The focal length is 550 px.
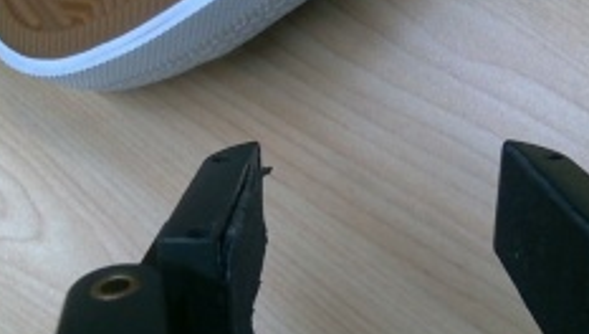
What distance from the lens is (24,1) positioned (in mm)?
151

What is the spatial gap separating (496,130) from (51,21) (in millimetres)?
132

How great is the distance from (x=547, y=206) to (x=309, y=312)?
96 millimetres

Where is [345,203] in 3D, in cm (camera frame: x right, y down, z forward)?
(1.6, 1.1, 16.9)

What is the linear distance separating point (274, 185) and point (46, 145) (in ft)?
0.24

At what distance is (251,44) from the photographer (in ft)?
0.59

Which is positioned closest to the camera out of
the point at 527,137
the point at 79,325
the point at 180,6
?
the point at 79,325

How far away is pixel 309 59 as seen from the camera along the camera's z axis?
178 millimetres

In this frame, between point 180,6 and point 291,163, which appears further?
point 291,163

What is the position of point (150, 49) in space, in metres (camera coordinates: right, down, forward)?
(-0.034, -0.028, 0.134)

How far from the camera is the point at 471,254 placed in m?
0.16

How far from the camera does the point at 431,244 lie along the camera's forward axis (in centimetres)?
16.4

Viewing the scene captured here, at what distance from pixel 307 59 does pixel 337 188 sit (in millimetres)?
43

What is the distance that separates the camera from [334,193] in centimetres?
16.9

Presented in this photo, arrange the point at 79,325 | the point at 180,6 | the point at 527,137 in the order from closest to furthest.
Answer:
the point at 79,325, the point at 180,6, the point at 527,137

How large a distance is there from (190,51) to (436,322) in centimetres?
10.3

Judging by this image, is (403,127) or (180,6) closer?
(180,6)

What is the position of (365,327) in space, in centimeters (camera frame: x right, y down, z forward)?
(2.1, 4.7, 16.2)

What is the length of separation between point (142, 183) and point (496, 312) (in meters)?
0.11

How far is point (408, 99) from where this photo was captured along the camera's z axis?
17.3 cm

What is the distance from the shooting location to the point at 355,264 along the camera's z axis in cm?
16.5

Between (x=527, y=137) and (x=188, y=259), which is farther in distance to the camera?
(x=527, y=137)

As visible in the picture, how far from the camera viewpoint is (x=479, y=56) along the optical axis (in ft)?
0.57
